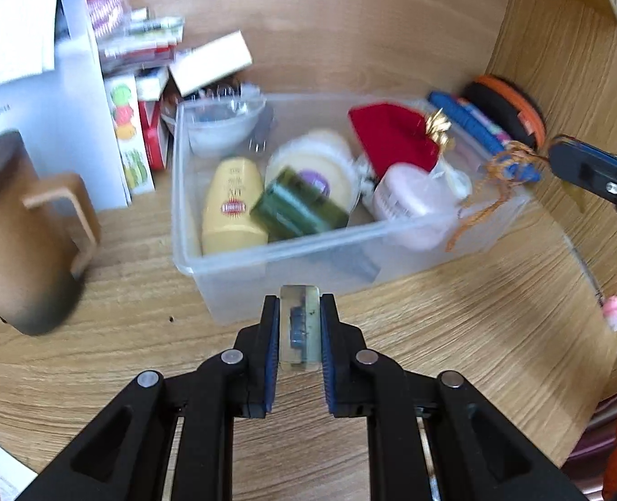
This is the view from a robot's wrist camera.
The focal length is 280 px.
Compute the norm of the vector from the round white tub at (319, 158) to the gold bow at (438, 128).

about 12 cm

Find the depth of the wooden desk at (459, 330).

about 19 cm

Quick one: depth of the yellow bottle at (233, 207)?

about 18 cm

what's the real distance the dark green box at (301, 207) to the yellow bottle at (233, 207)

about 5 cm

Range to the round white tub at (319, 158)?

about 17 cm

